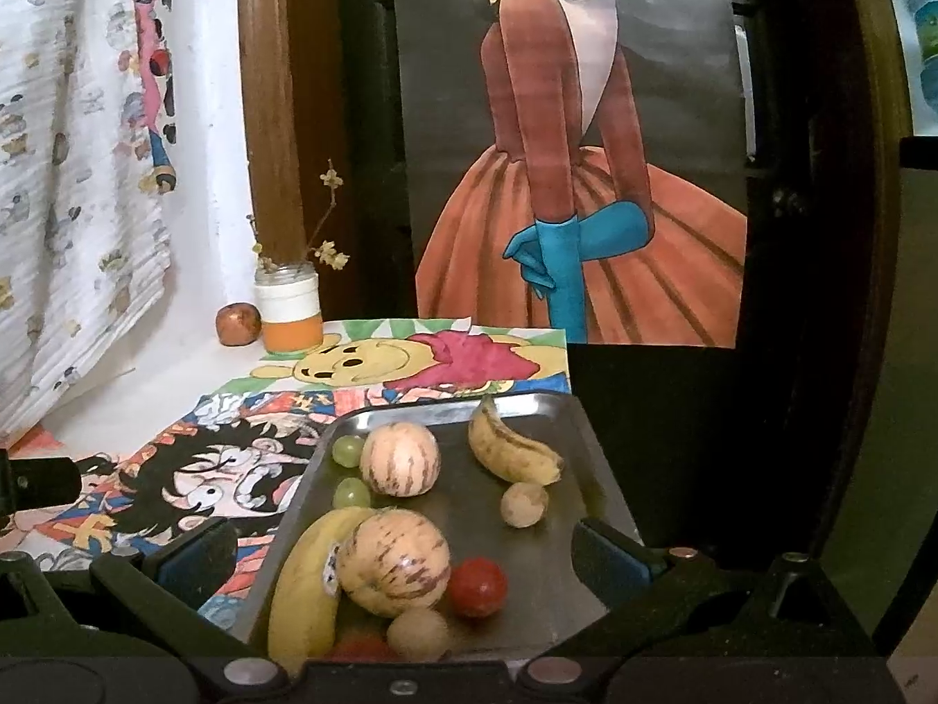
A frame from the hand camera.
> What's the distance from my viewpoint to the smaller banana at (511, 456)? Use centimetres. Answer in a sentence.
The camera sees the smaller banana at (511, 456) at a depth of 33.0 cm.
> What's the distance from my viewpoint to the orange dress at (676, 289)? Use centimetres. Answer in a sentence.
The camera sees the orange dress at (676, 289) at a depth of 81.0 cm.
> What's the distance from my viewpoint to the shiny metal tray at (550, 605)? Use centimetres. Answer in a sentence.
The camera sees the shiny metal tray at (550, 605) at a depth of 24.0 cm.
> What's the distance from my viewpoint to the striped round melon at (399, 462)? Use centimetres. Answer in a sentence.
The camera sees the striped round melon at (399, 462) at a depth of 32.2 cm.
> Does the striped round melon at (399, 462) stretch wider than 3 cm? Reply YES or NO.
YES.
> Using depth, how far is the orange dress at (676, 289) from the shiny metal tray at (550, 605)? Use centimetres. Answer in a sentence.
The straight-line distance between the orange dress at (676, 289) and the shiny metal tray at (550, 605) is 76.1 cm.
